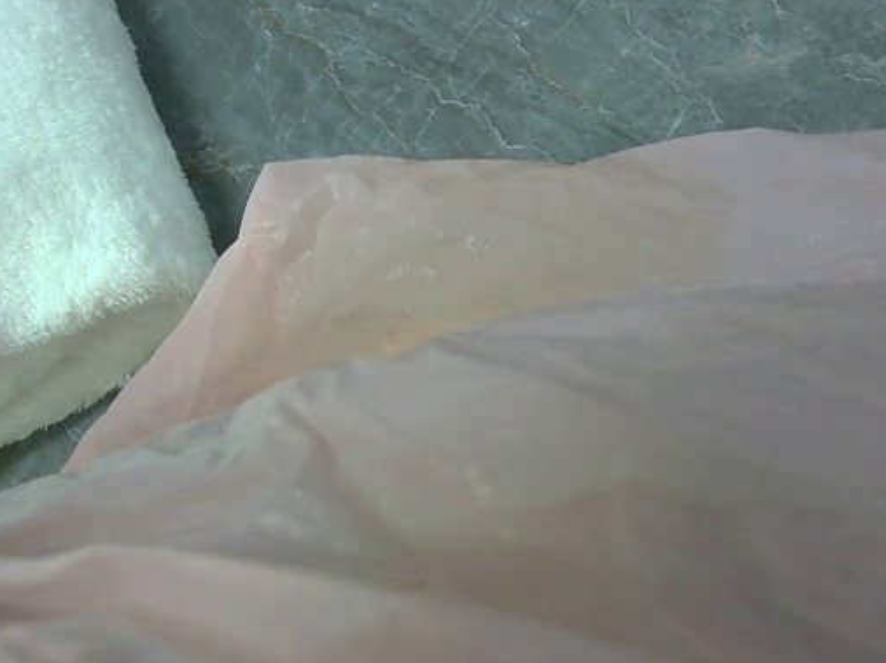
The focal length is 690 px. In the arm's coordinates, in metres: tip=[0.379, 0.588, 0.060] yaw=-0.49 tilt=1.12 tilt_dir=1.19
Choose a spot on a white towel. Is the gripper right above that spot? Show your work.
White towel: at (27, 217)
Spot straight below the gripper: (516, 483)
Error right in the picture: about -0.130 m
Error up in the picture: about 0.074 m
Picture right, in the arm's axes = (cos(yaw), sin(yaw)) = (cos(-0.49), sin(-0.49)) = (0.882, -0.471)
Picture up, in the arm's axes = (-sin(yaw), cos(yaw)) = (0.471, 0.882)
Move = error right * picture right + error up * picture up = -0.130 * (0.882, -0.471) + 0.074 * (0.471, 0.882) = (-0.080, 0.126) m
Goal = tip + move = (0.379, 0.588) + (-0.080, 0.126) = (0.299, 0.714) m
Length of the move = sqrt((-0.080)^2 + 0.126^2) = 0.149 m
Lined up (within 0.02 m)? 0.149 >= 0.02, so no
